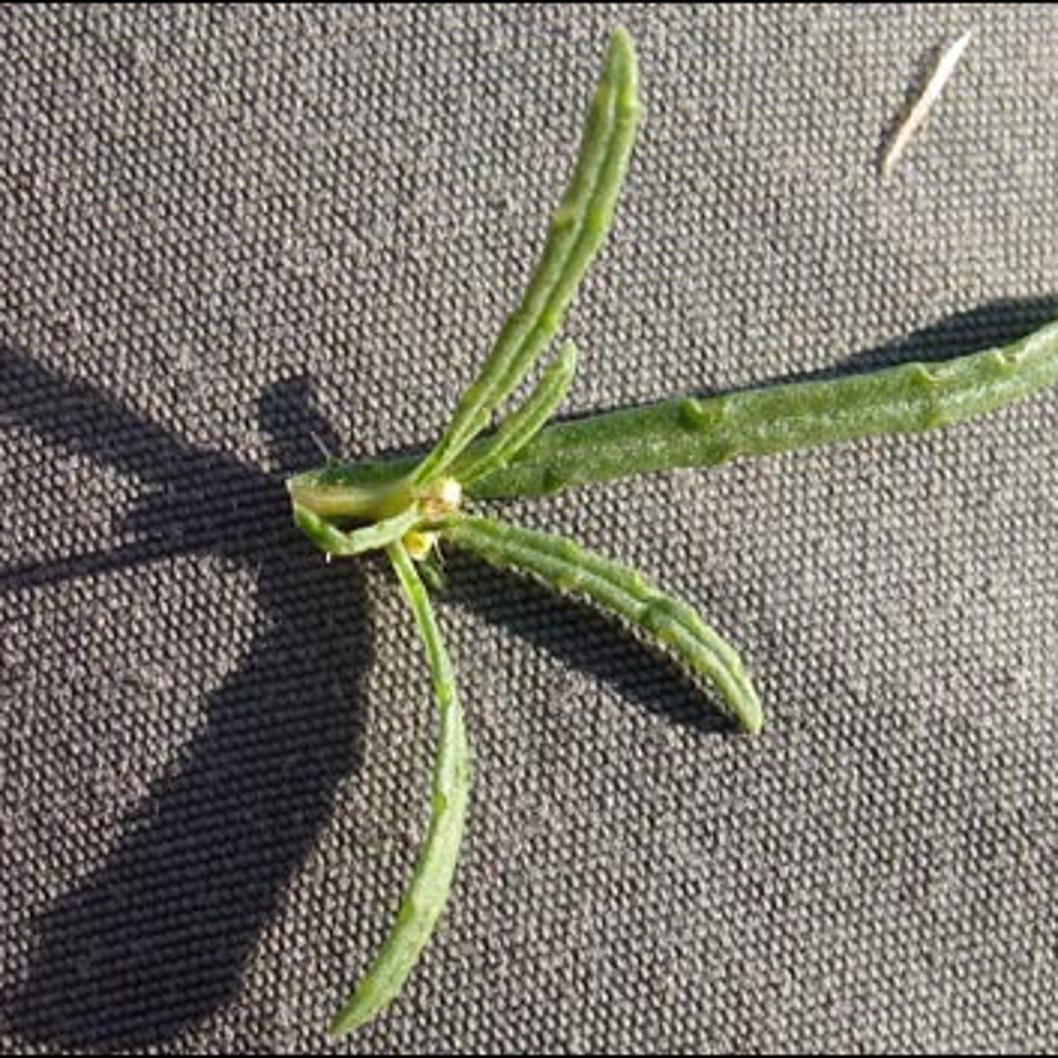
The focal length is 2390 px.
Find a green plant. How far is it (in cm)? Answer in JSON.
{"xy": [612, 454], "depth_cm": 11.5}
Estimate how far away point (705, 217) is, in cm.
12.3
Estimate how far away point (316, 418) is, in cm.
12.0
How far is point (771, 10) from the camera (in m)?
0.125
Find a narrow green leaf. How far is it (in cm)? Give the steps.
Position in the image: (436, 831)
Edges: (364, 1023), (400, 543)
Span in the image = sqrt((400 - 364)**2 + (1023 - 543)**2) = 481 px
Real span ~ 2.2 cm
Depth = focal length * real span / span in the image = 2390 * 2.2 / 481 = 10.9 cm
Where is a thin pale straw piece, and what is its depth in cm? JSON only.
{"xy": [924, 103], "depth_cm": 12.5}
